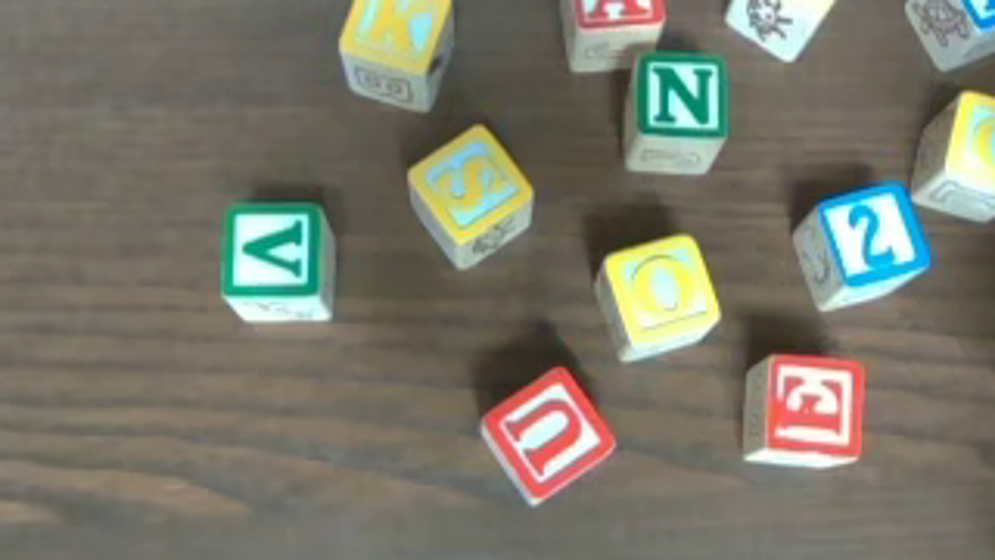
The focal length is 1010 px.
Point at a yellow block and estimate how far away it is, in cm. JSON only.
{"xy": [399, 17], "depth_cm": 32.7}
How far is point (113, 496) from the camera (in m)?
0.322
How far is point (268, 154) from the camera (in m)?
0.348
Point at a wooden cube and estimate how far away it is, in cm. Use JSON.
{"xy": [467, 182], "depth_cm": 31.7}
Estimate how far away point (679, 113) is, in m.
0.324
